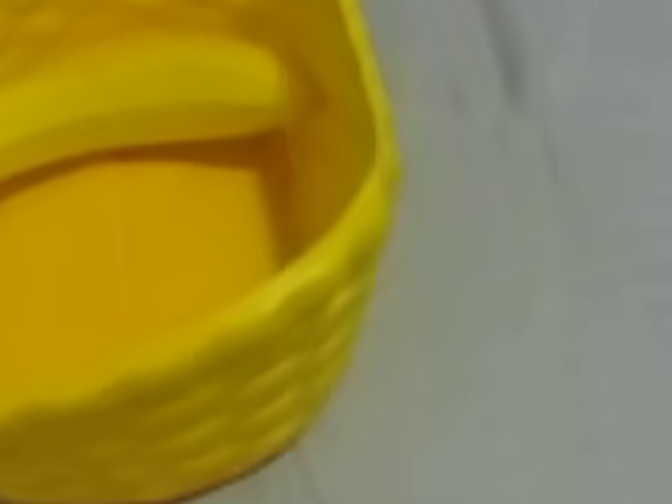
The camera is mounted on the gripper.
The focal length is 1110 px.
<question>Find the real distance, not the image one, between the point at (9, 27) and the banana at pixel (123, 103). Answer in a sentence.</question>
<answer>That's roughly 0.062 metres.</answer>
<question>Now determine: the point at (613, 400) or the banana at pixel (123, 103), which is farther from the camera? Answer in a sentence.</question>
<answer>That's the banana at pixel (123, 103).</answer>
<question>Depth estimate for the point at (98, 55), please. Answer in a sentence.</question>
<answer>The camera is 0.450 metres from the point at (98, 55).</answer>
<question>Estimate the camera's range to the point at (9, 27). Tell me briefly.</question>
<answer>Close to 0.434 metres.</answer>
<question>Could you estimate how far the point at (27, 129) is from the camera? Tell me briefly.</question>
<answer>Maybe 0.427 metres.</answer>
